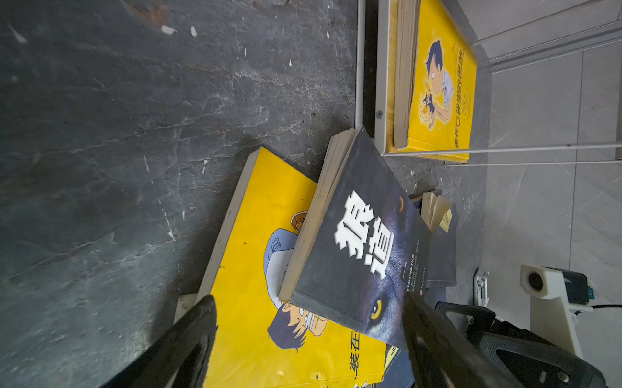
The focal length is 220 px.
Prompt: To get closer to the labelled navy book at (361,249), which way should the gripper slide sideways in the camera's view, left or right?
Options: left | right
Response: right

Prompt: Would the labelled navy book at (361,249) survive a crop that discards everything to the left of the gripper?
Options: no | yes
Response: yes

